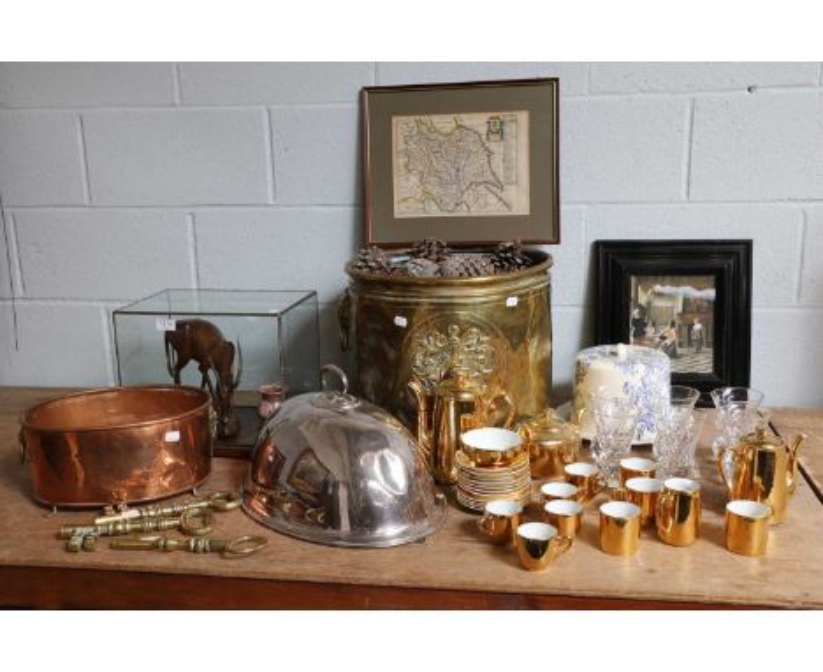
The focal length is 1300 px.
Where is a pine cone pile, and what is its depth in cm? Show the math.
Location: (444, 261)
Edge pixels: (352, 264), (531, 261)
Size in the image = sqrt((531 - 352)^2 + (264 - 261)^2) = 179 px
Physical size: about 37.9 cm
Depth = focal length * physical size / size in the image = 1300 * 37.9 / 179 = 275.3 cm
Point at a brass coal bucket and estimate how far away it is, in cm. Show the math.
Location: (445, 328)
Edge pixels: (342, 335), (551, 329)
Size in the image = sqrt((551 - 342)^2 + (335 - 329)^2) = 209 px
Physical size: about 42.3 cm
Depth = focal length * physical size / size in the image = 1300 * 42.3 / 209 = 263.1 cm
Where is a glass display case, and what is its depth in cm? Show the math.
Location: (222, 349)
Edge pixels: (115, 338), (319, 359)
Size in the image = sqrt((319 - 115)^2 + (359 - 338)^2) = 205 px
Physical size: about 43.7 cm
Depth = focal length * physical size / size in the image = 1300 * 43.7 / 205 = 277.1 cm
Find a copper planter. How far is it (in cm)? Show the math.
Location: (118, 445)
Edge pixels: (21, 456), (210, 433)
Size in the image = sqrt((210 - 21)^2 + (456 - 433)^2) = 190 px
Physical size: about 36.1 cm
Depth = focal length * physical size / size in the image = 1300 * 36.1 / 190 = 247.0 cm
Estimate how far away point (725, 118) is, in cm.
287.2
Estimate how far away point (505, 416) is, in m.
2.64
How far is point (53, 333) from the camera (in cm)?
324.5
